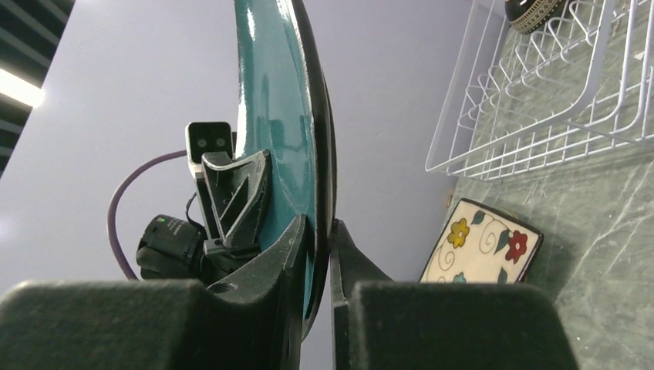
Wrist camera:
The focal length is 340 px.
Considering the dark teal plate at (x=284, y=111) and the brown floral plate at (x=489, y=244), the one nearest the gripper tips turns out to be the dark teal plate.
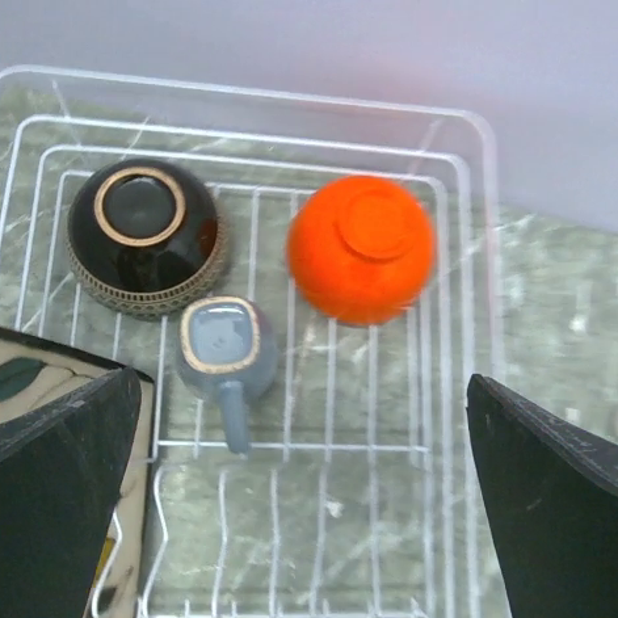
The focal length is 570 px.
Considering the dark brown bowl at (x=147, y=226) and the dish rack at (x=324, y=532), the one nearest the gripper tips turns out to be the dark brown bowl.
